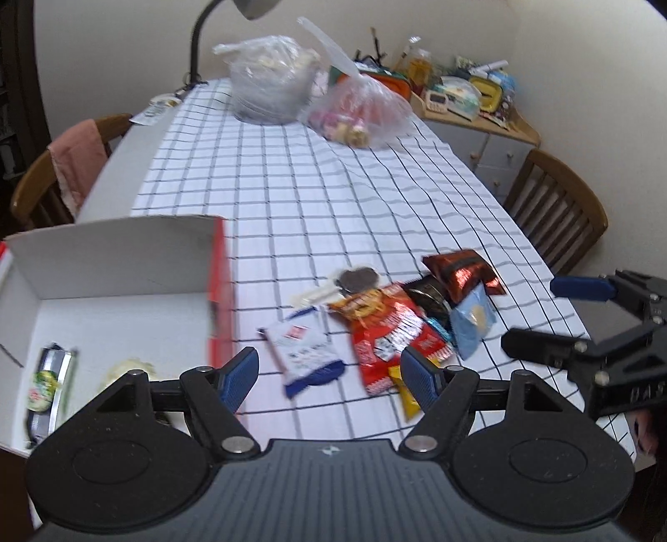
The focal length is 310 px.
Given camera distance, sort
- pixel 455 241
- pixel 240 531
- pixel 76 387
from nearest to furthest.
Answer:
pixel 240 531 < pixel 76 387 < pixel 455 241

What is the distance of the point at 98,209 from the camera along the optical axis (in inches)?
15.47

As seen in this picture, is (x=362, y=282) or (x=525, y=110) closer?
(x=362, y=282)

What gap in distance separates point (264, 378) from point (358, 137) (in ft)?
1.684

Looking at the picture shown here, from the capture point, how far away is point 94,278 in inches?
10.84

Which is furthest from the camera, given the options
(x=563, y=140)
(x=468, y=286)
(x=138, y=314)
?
(x=563, y=140)

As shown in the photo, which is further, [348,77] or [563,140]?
[563,140]

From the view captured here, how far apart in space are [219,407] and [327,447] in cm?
3.6

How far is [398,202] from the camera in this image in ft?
1.648

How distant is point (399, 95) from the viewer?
580 millimetres

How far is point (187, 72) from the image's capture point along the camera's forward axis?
2.367 ft

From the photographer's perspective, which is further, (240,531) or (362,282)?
(362,282)

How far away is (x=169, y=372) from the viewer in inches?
10.41

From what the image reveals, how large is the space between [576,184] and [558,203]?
11.5cm

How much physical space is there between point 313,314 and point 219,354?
0.137 metres

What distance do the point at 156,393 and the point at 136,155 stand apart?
23.82 inches

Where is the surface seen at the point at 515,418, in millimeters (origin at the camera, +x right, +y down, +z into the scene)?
(46, 35, 61)

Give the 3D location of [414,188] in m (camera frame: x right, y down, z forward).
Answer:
(0.153, -0.162, 0.539)

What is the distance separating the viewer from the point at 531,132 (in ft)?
3.150

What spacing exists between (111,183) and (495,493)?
615 millimetres

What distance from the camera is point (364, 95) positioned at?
21.63 inches

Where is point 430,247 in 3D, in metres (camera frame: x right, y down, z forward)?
(0.148, -0.043, 0.441)

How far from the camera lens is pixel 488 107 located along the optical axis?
967mm
